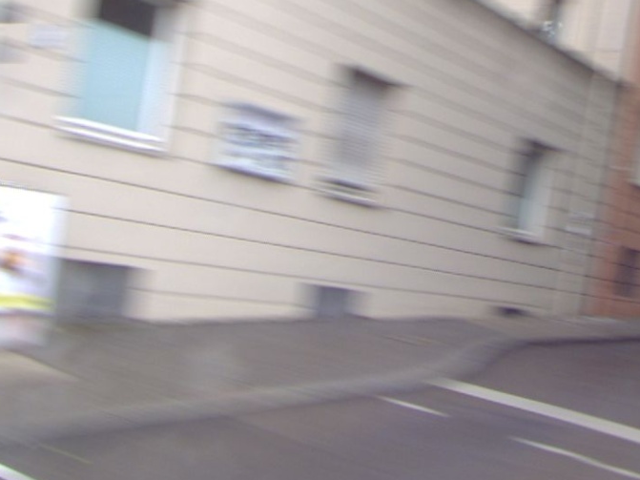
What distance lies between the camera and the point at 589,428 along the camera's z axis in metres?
8.40

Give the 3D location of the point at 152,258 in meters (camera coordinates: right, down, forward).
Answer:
(-1.75, 0.19, 10.16)

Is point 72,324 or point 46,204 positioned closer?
point 46,204

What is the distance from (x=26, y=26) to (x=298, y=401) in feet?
13.3

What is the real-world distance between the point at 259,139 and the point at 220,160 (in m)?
0.62

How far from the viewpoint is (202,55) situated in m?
10.3

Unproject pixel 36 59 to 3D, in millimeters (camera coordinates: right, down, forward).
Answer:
(-2547, -1567, 8955)

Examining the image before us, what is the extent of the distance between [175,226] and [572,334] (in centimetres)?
751

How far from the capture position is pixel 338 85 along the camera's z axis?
467 inches

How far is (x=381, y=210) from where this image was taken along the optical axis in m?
12.8

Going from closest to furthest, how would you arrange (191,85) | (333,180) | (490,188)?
(191,85)
(333,180)
(490,188)

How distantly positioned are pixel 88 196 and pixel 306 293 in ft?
11.0

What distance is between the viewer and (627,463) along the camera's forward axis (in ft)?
24.2

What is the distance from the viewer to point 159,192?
33.3 feet

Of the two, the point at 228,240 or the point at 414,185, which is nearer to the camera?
the point at 228,240

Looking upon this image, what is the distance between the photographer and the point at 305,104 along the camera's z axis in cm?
1150

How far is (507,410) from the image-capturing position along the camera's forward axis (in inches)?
347

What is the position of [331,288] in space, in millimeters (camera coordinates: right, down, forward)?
(164, 614, 12328)

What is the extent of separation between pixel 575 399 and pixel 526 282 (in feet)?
20.0

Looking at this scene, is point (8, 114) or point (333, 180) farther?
point (333, 180)

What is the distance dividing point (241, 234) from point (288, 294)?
109 centimetres

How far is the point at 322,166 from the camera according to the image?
11836 mm

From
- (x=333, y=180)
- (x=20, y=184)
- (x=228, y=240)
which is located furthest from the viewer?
(x=333, y=180)
